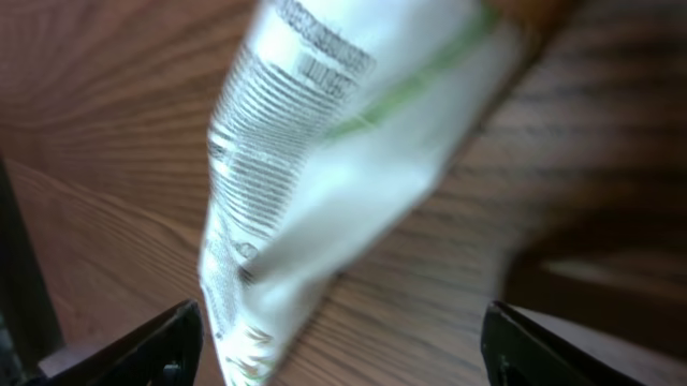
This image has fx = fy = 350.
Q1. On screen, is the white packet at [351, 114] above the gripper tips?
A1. Yes.

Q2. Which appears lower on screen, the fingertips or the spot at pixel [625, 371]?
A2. In the picture, the spot at pixel [625, 371] appears lower than the fingertips.

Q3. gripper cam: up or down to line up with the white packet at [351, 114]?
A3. In my own camera frame, to point at the white packet at [351, 114] I have to go up.

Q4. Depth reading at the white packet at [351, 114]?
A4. From the viewpoint of this photo, the white packet at [351, 114] is 10 cm away.

